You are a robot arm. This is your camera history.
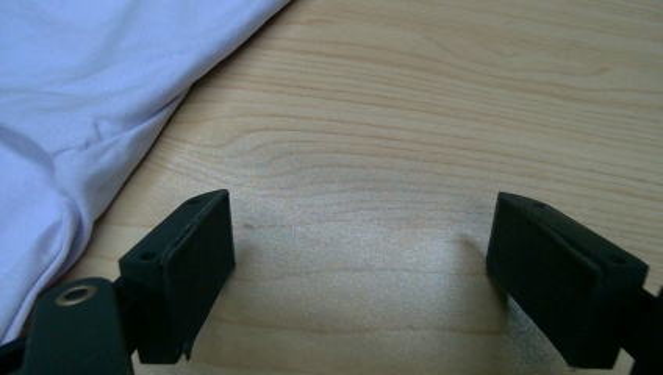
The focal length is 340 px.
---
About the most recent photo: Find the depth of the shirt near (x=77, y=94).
Somewhere near 11.7 cm.

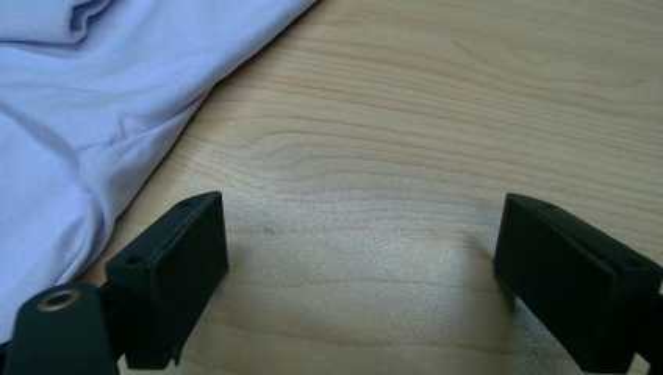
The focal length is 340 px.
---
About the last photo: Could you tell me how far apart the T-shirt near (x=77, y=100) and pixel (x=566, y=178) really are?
It comes to 16.7 cm.

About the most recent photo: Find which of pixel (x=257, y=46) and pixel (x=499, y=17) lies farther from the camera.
Pixel (x=499, y=17) is further away.

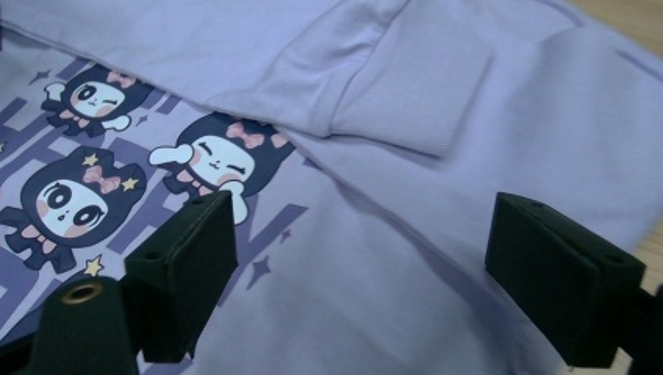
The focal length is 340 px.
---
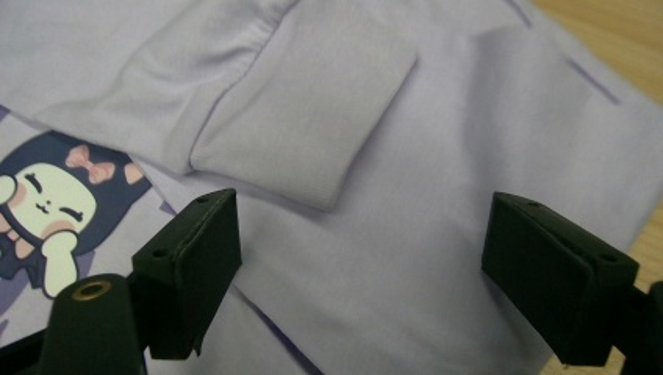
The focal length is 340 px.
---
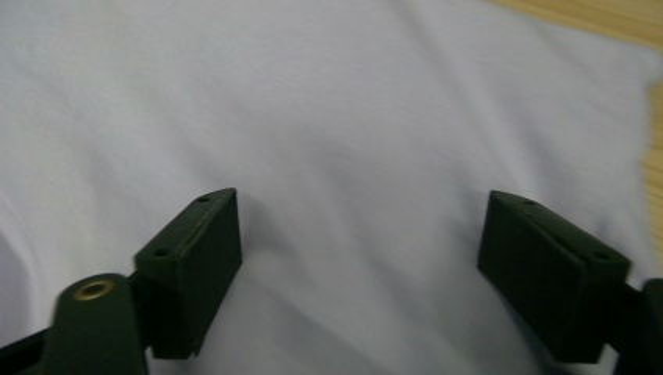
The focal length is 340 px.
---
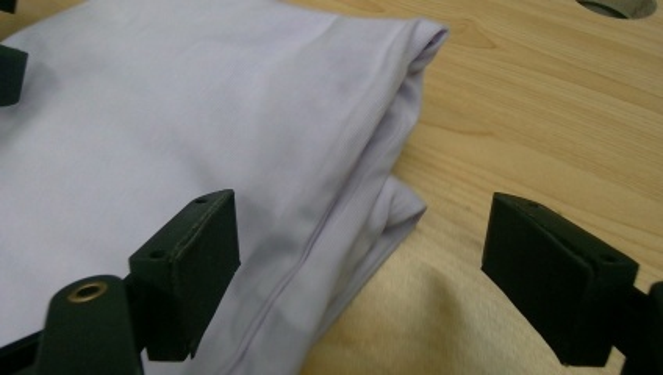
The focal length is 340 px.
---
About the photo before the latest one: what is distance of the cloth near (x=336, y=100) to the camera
Estimated at 14.2 cm.

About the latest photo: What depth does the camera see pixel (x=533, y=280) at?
Roughly 7.3 cm from the viewpoint.

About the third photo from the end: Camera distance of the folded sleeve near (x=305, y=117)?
Close to 11.8 cm.

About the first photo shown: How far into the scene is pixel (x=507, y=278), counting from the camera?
I'd say 8.4 cm.

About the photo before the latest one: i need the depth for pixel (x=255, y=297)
Maybe 9.9 cm.

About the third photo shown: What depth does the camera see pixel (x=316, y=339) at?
Around 11.2 cm.

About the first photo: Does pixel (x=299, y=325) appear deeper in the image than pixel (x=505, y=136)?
No.

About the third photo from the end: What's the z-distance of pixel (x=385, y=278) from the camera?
Depth: 9.1 cm.

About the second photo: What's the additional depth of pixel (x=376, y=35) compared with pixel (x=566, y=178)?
I'd say 3.4 cm.

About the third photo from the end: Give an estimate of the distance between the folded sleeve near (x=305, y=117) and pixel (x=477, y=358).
They're about 8.8 cm apart.

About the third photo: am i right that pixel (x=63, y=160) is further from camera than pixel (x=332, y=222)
Yes.

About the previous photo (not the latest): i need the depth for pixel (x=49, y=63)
It's roughly 15.1 cm from the lens.

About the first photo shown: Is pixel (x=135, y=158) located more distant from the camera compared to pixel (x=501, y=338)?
Yes.

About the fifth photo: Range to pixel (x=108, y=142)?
13.3 cm or so.

